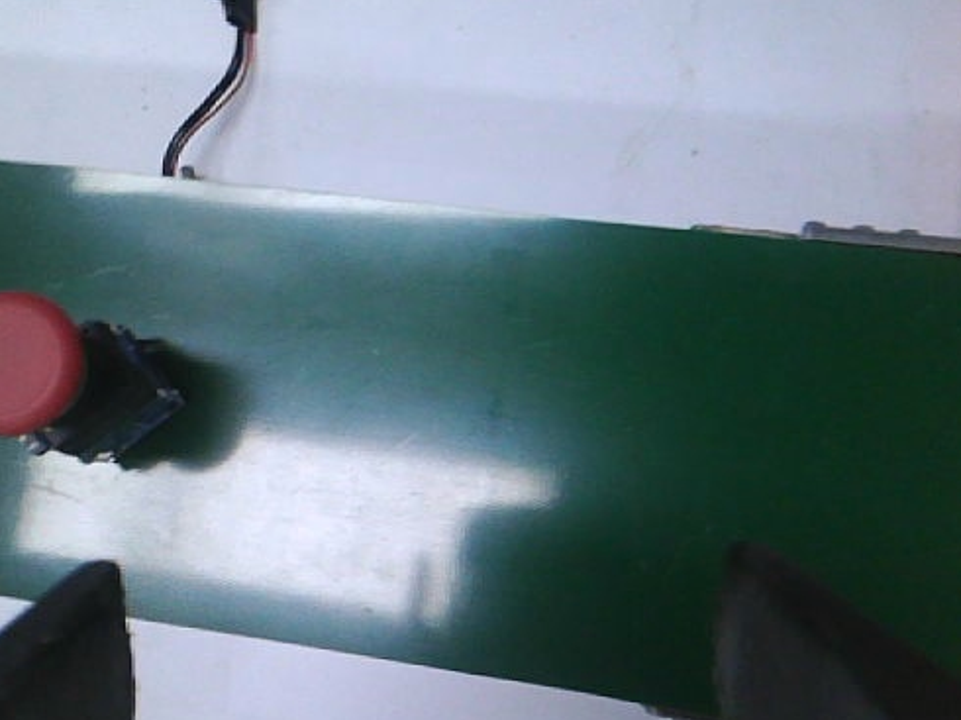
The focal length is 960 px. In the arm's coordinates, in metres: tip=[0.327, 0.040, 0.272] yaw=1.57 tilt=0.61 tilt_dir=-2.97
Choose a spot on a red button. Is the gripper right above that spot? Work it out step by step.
Red button: at (12, 367)
Where the gripper would land: (513, 609)
Offset right in the image ≈ -0.114 m
Offset up in the image ≈ 0.060 m
Image right, in the arm's axes = (cos(yaw), sin(yaw)) = (cos(1.57), sin(1.57)) = (0.001, 1.000)
Image up, in the arm's axes = (-sin(yaw), cos(yaw)) = (-1.000, 0.001)
Move = offset right · image right + offset up · image up = -0.114 · (0.001, 1.000) + 0.060 · (-1.000, 0.001) = (-0.060, -0.114) m
New position = tip + move = (0.327, 0.040) + (-0.060, -0.114) = (0.267, -0.074) m
Distance to move = √((-0.060)² + (-0.114)²) = 0.129 m
Lined up (within 0.02 m)? 0.129 ≥ 0.02, so no
